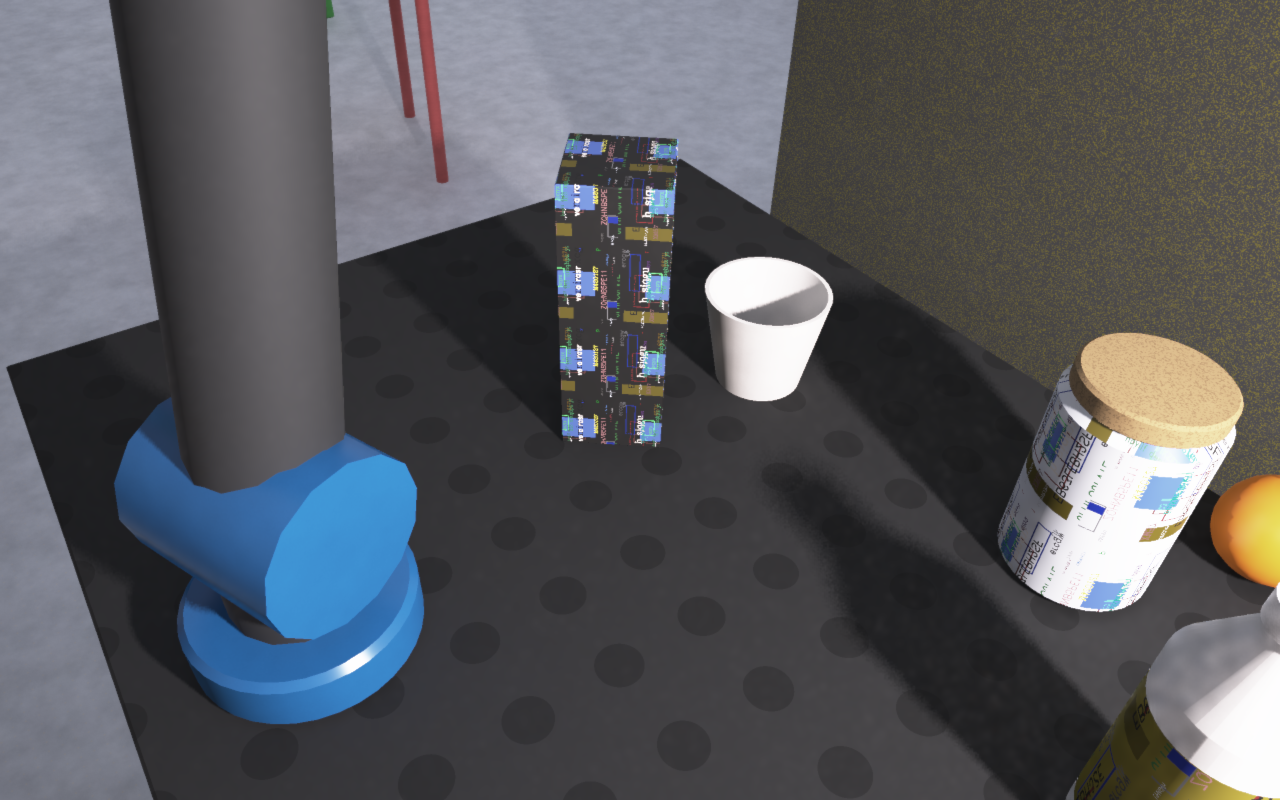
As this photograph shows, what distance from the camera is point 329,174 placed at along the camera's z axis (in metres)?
0.37

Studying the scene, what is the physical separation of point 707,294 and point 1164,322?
406mm

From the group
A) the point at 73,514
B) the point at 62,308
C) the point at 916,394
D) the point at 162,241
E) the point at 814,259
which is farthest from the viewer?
the point at 62,308

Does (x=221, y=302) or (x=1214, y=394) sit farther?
(x=1214, y=394)

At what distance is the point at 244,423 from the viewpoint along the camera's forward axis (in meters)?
0.40

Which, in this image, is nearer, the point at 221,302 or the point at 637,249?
the point at 221,302

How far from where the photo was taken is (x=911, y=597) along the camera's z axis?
555 mm

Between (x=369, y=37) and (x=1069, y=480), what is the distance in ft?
9.37

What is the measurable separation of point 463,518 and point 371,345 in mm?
201

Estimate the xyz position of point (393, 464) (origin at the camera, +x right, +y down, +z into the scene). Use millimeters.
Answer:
(-118, 31, 449)

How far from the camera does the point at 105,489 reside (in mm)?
602

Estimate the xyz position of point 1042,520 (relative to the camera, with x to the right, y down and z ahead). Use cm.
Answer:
(22.7, 6.8, 53.0)

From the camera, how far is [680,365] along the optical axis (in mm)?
717

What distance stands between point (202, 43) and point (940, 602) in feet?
1.53

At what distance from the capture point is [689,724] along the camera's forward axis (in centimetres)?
48.8

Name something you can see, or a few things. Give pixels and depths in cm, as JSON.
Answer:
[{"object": "box", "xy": [614, 284], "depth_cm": 56.2}, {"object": "cup", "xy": [770, 302], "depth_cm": 71.1}]

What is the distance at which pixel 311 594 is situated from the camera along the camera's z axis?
0.43m

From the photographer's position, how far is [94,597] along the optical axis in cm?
53.8
